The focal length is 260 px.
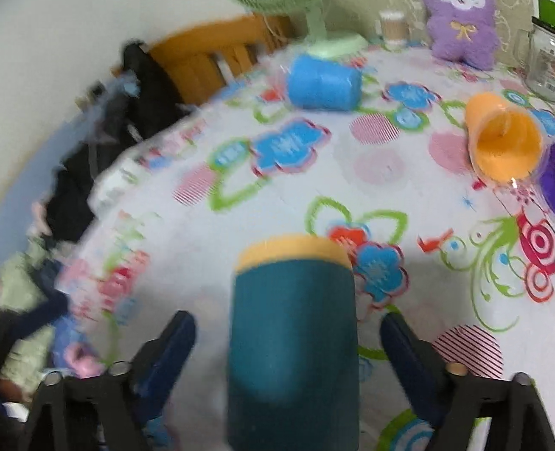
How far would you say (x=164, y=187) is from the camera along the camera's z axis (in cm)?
29.4

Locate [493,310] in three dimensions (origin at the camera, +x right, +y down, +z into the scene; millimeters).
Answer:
(136, 51, 116)

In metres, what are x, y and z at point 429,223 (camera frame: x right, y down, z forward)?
(0.109, -0.003, 0.167)

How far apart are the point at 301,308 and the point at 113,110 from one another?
1027 millimetres

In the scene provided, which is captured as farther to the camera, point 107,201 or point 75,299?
point 107,201

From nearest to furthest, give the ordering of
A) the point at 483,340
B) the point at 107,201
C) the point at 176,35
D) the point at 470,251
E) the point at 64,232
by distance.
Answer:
the point at 483,340, the point at 470,251, the point at 107,201, the point at 176,35, the point at 64,232

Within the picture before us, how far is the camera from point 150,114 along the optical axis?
0.788 m

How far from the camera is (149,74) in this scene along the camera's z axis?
2.399 feet

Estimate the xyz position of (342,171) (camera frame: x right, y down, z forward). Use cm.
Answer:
(5.7, -4.8, 22.1)

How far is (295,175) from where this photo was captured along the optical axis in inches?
9.24

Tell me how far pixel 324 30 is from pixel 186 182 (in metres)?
0.416

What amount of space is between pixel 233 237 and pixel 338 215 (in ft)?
0.284

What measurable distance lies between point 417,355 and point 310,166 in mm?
193

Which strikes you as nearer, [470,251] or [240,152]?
[470,251]

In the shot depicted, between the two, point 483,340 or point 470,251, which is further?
point 470,251

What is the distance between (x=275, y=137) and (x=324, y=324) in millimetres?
231

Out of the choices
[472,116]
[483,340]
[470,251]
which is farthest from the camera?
[472,116]

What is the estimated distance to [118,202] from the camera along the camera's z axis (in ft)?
1.046

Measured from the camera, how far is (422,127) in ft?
0.749

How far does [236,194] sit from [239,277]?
0.132 m

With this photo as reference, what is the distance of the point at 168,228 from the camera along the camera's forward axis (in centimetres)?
24.8

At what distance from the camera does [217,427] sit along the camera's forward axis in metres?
0.126

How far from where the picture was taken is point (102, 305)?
0.710 ft
